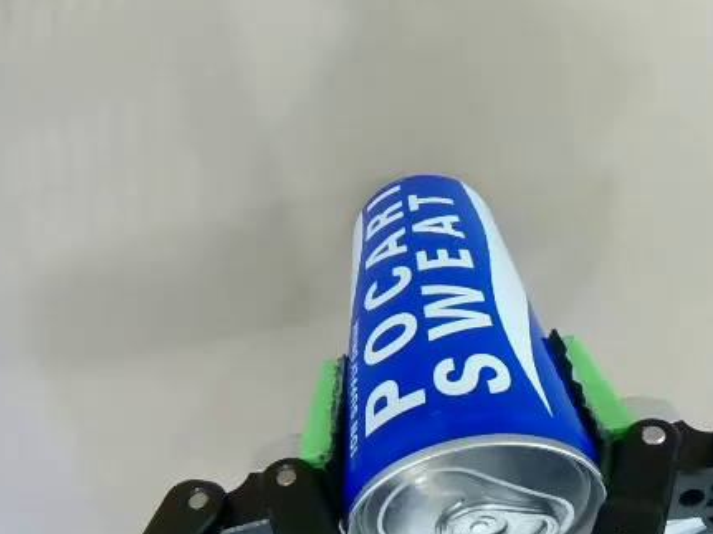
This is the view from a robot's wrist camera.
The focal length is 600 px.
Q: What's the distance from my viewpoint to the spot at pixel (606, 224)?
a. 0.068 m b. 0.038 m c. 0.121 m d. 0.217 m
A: d. 0.217 m
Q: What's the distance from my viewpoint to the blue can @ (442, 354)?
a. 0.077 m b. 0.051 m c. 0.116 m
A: c. 0.116 m
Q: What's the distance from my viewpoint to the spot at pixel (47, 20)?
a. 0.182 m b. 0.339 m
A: a. 0.182 m
